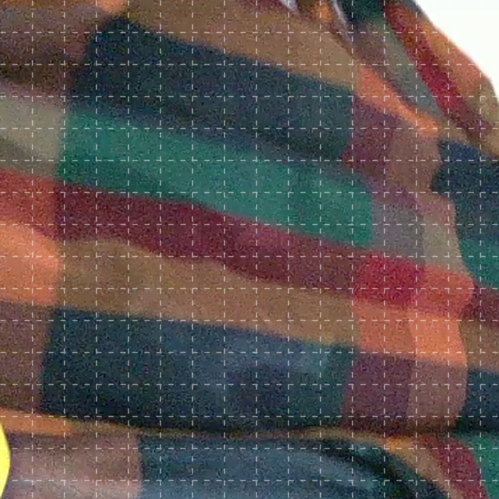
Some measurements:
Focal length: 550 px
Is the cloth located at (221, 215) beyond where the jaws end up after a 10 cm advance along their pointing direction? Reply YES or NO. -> YES.
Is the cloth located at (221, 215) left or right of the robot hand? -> Left.
